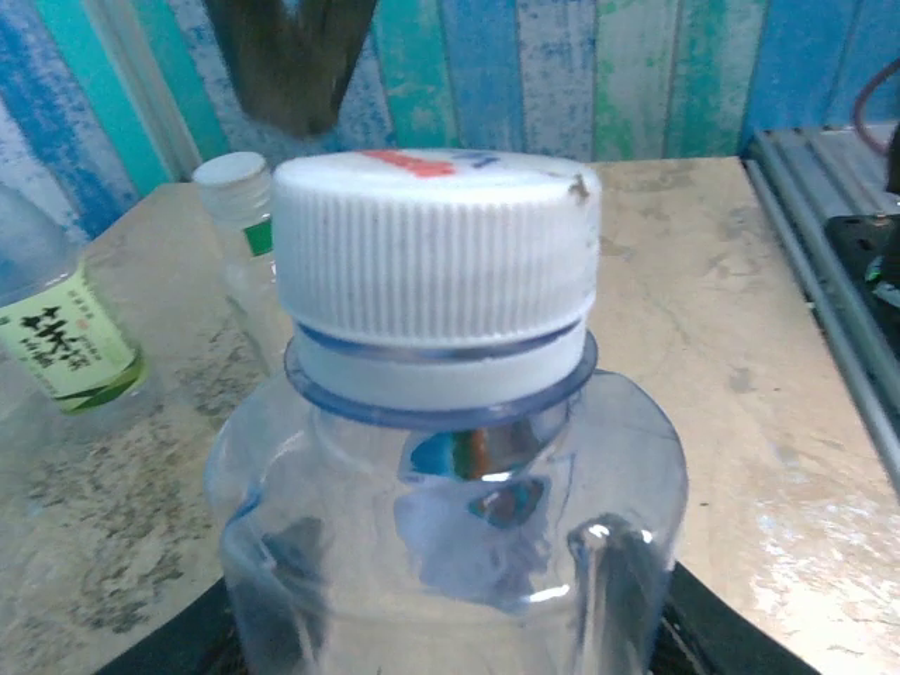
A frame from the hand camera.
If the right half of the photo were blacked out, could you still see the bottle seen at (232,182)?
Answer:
yes
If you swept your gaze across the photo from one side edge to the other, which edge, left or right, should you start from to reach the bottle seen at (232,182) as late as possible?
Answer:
right
